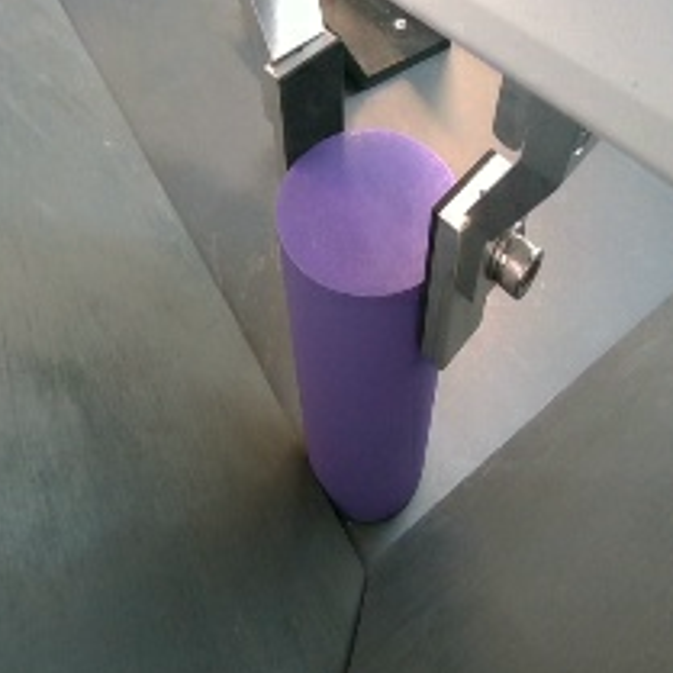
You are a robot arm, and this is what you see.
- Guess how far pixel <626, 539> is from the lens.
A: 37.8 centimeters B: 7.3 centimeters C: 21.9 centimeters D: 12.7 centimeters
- D
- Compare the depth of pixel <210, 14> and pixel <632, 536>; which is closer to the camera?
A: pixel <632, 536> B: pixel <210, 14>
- A
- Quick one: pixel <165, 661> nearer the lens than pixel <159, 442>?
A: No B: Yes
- B
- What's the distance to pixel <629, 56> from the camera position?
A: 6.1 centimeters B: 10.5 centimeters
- A
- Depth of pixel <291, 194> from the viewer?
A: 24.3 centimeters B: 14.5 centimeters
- B
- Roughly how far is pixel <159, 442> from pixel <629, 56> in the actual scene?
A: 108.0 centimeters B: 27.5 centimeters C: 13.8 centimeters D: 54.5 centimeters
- C
